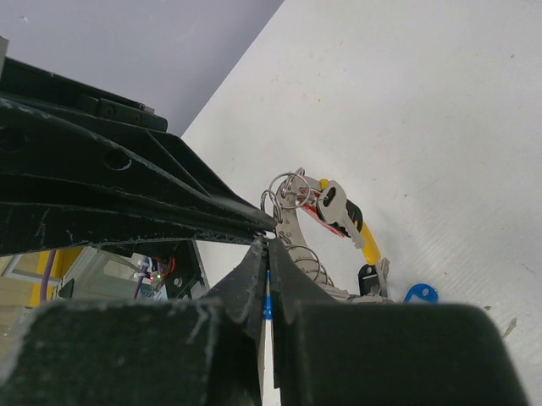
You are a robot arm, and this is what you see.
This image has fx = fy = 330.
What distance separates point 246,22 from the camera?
26.4 in

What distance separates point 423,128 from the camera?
12.2 in

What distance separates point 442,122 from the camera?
11.7 in

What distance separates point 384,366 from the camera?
1.2 in

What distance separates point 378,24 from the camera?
16.1 in

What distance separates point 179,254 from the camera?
20.1 in

